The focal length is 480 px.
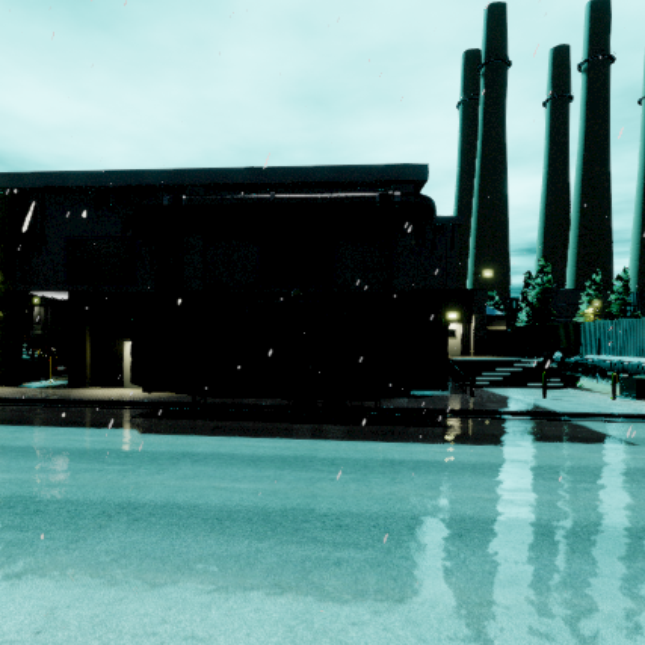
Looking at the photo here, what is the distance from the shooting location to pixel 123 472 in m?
9.83

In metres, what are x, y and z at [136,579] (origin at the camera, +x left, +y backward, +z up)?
(2.25, -5.44, -3.12)

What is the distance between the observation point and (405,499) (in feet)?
29.1

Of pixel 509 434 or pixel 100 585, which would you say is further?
pixel 509 434

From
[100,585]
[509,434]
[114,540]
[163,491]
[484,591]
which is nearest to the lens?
[100,585]

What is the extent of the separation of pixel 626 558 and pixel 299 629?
483 cm

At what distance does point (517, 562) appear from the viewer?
21.3 ft

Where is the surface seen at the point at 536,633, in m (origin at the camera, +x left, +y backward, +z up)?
(-2.13, -4.90, -3.15)

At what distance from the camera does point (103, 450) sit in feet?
38.1

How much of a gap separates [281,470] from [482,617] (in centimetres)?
594

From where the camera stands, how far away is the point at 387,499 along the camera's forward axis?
883 cm

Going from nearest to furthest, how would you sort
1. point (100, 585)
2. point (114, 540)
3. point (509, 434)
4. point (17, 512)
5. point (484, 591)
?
point (100, 585), point (484, 591), point (114, 540), point (17, 512), point (509, 434)

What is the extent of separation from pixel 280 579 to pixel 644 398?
23.3 m

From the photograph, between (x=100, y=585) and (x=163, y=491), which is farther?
(x=163, y=491)

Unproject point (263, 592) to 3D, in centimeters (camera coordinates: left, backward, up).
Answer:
(69, -532, -314)

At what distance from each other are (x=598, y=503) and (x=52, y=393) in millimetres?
20842

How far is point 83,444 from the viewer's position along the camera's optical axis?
12175mm

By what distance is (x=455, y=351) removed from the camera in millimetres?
37602

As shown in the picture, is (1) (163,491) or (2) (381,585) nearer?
(2) (381,585)

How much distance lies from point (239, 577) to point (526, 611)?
3234mm

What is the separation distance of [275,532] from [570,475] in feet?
23.9

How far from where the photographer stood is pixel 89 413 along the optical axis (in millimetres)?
17251

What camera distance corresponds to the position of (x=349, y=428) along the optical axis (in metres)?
15.8
